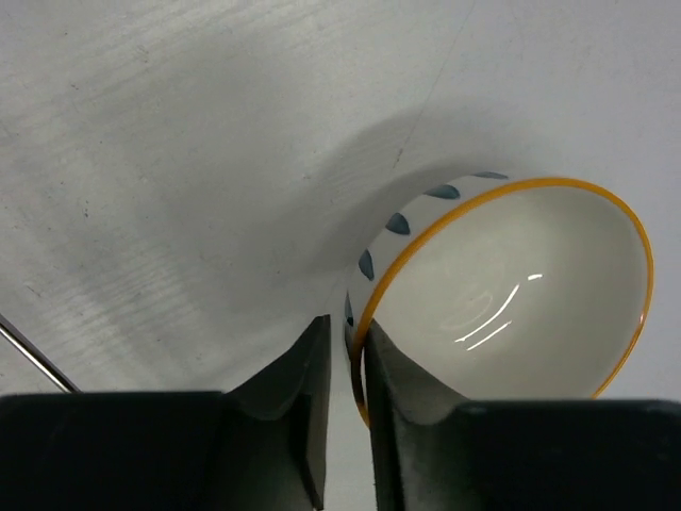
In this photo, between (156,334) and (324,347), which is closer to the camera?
(324,347)

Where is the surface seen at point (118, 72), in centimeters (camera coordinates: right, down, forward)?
(-7.0, -5.7, 12.6)

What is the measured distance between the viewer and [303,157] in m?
0.150

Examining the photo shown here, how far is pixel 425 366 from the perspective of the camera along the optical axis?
0.184 m

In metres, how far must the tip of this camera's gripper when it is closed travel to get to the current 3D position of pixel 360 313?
0.019

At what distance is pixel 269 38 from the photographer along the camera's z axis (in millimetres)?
133

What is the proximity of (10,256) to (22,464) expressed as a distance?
141 mm

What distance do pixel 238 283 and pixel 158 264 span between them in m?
0.030

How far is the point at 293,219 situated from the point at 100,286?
7.4cm

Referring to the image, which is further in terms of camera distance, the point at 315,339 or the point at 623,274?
the point at 623,274

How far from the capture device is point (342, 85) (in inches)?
5.67

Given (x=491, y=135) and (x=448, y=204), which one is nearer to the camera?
(x=448, y=204)

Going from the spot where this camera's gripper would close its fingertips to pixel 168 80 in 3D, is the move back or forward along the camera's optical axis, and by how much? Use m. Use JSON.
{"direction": "back", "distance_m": 0.019}

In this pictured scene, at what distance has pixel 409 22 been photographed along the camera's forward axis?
0.465 ft

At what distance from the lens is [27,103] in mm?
123

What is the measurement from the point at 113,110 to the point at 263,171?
50 mm

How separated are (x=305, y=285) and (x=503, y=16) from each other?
125 mm

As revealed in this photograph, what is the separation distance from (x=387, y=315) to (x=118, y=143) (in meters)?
0.114

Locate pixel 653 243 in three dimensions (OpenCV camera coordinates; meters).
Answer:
(0.158, -0.010, 0.214)

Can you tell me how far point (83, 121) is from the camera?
12.8 cm

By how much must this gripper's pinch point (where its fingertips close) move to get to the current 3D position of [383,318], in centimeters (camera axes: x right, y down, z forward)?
(1.5, 0.5, 2.0)

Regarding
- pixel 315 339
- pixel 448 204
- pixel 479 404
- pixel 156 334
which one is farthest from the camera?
pixel 156 334

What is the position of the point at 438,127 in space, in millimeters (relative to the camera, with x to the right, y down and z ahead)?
(34, -51, 159)

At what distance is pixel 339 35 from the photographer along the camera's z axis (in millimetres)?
137

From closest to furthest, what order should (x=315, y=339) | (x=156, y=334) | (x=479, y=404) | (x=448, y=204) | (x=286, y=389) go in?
(x=479, y=404), (x=286, y=389), (x=315, y=339), (x=448, y=204), (x=156, y=334)

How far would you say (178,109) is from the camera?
0.134 metres

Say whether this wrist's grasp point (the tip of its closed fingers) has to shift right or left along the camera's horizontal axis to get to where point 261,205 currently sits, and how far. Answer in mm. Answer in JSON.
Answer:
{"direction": "left", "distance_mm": 31}
